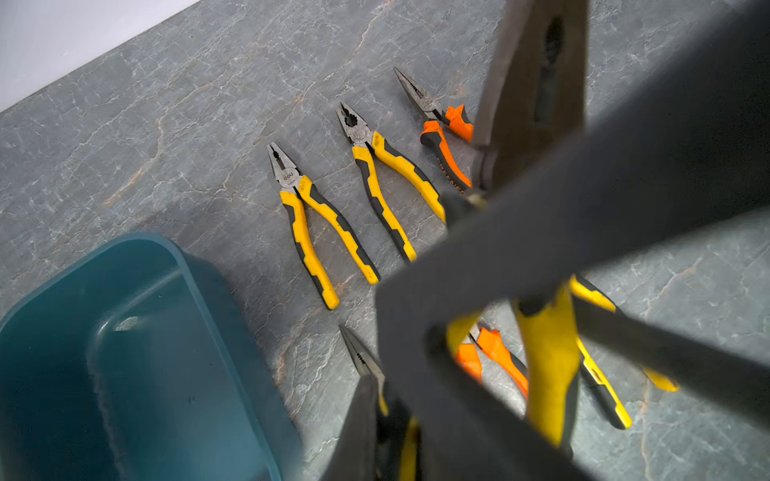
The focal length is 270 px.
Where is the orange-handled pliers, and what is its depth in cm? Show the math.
Location: (453, 117)
Opposite edges: (422, 132), (466, 115)
Size in pixels = √((466 − 422)² + (132 − 115)²) = 47 px
Real size ≈ 4.5 cm
Distance from the camera = focal length × real size / size in pixels = 270 × 4.5 / 47 = 25.9 cm
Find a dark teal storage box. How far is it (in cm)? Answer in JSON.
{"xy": [137, 389], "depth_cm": 24.4}
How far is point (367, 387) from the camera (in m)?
0.085
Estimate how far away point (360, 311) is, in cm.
25.0
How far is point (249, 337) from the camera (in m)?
0.239
